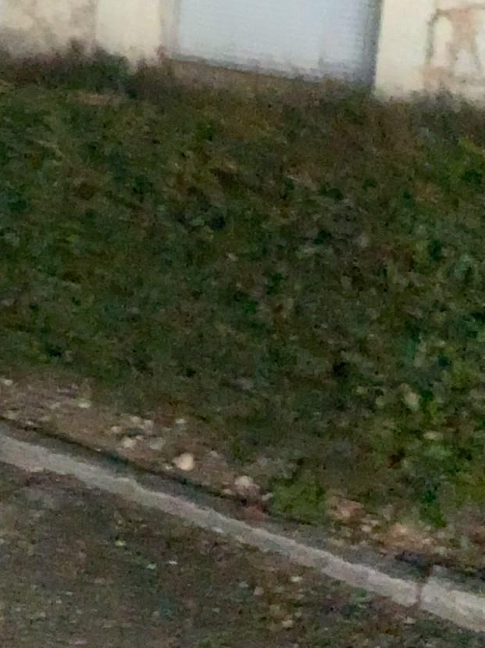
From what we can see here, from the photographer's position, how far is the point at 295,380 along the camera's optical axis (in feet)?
8.41

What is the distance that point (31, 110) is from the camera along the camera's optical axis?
9.04 ft

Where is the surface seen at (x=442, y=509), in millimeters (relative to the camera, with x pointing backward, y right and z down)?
(-2471, 381, 354)

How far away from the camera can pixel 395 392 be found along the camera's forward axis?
2.44 meters

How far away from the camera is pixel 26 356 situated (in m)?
2.92

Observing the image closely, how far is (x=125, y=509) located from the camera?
105 inches

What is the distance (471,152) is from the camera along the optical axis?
7.49 feet

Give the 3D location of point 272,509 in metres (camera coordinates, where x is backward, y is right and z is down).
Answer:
(-2.68, 0.06, 0.39)

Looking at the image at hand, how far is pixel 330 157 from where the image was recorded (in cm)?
235

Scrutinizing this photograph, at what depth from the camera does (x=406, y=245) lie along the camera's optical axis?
230cm

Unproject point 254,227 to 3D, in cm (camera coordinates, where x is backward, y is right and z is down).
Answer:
(-246, 2, -19)

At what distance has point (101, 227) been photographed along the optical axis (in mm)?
2656
